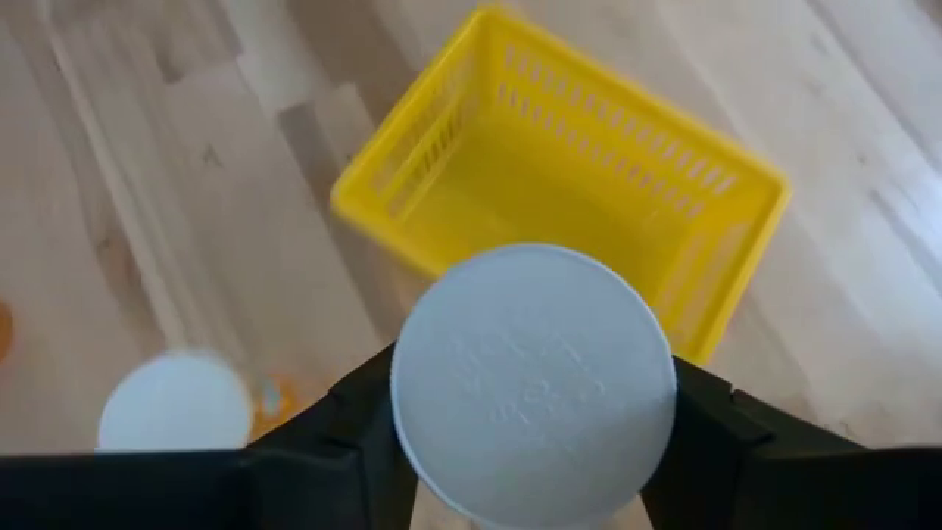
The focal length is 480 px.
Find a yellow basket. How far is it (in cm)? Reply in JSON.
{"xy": [524, 149], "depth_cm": 24.6}
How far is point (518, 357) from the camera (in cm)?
7.4
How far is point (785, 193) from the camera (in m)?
0.19
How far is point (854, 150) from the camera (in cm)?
26.1
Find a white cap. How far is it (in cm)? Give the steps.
Pixel: (178, 407)
Opposite edges: (108, 401), (250, 401)
Apparent size = 250 - 108 = 142 px
Physical size ~ 4.4 cm
Depth = focal length * physical size / apparent size = 480 * 4.4 / 142 = 14.9 cm
